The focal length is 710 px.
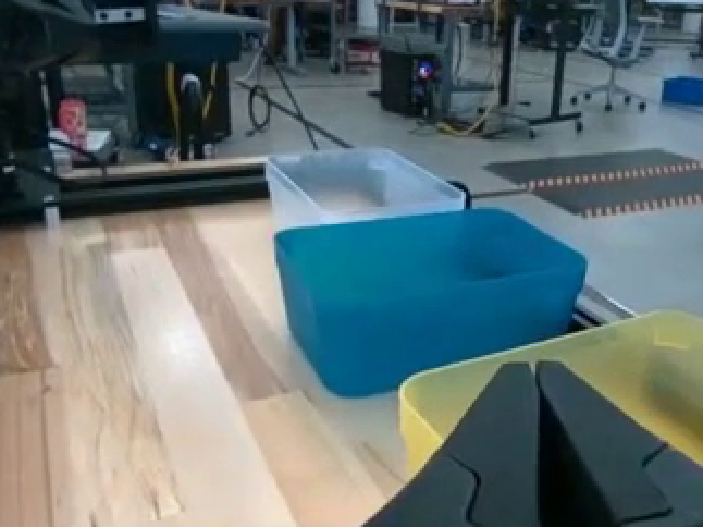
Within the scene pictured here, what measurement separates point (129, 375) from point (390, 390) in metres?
0.157

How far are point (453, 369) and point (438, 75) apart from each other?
4033 mm

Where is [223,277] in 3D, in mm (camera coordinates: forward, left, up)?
(571, 98, -11)

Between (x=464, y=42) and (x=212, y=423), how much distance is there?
449.5 centimetres

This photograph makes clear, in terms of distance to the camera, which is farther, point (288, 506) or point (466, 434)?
point (288, 506)

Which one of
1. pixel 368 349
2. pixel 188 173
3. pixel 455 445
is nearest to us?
pixel 455 445

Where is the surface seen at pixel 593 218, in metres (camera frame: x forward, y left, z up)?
(2.776, -0.984, 0.182)

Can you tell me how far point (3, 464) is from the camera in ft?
1.223

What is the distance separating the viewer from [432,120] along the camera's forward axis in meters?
4.209

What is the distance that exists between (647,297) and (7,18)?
2021mm

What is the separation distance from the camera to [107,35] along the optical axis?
0.564 metres

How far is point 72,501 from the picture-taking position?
347mm

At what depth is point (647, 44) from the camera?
15.452ft

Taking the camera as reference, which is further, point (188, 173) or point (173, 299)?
point (188, 173)

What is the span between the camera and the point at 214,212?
2.306 ft

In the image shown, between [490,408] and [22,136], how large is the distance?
716 mm

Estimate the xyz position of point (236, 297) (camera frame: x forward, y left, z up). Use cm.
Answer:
(54.4, 8.4, -2.5)

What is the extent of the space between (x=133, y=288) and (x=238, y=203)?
20.1 centimetres

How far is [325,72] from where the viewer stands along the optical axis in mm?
5028

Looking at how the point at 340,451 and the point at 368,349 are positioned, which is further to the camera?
the point at 368,349

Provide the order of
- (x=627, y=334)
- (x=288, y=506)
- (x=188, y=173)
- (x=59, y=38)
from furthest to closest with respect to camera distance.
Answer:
(x=188, y=173)
(x=59, y=38)
(x=627, y=334)
(x=288, y=506)

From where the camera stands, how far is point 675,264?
2.382 m

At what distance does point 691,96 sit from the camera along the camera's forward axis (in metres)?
4.551
